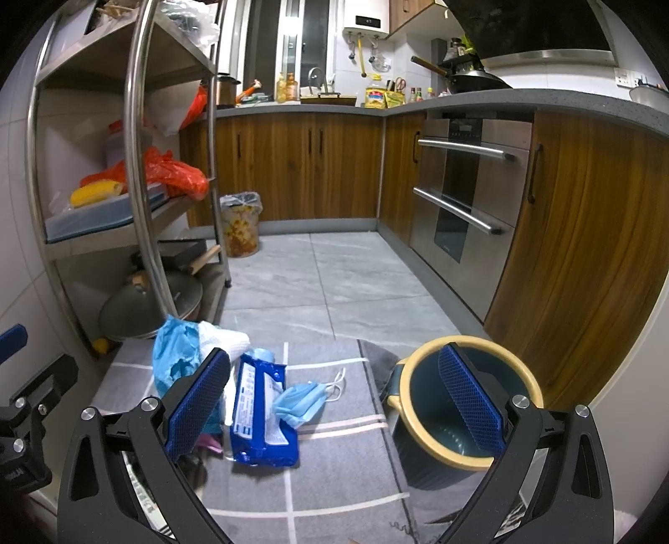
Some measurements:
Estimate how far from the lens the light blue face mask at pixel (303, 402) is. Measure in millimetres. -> 310 millimetres
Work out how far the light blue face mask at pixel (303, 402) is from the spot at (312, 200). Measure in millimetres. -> 1310 millimetres
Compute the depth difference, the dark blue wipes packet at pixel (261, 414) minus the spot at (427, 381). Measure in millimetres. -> -163 millimetres
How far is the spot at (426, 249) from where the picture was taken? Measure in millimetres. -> 1021 millimetres
